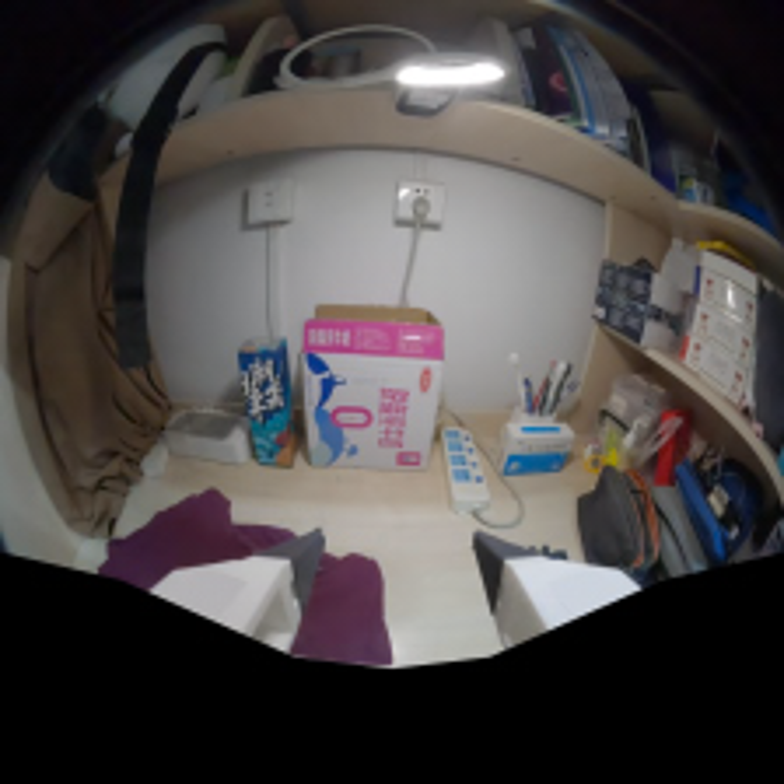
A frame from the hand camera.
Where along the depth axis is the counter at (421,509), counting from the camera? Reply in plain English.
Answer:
The counter at (421,509) lies at roughly 48.3 centimeters from the camera.
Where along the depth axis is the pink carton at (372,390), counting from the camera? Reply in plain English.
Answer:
The pink carton at (372,390) lies at roughly 49.0 centimeters from the camera.
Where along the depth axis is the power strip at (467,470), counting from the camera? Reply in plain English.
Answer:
The power strip at (467,470) lies at roughly 52.7 centimeters from the camera.
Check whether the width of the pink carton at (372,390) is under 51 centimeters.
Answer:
yes
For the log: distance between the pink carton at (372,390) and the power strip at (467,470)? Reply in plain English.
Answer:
The direct distance between the pink carton at (372,390) and the power strip at (467,470) works out to 22.3 centimeters.
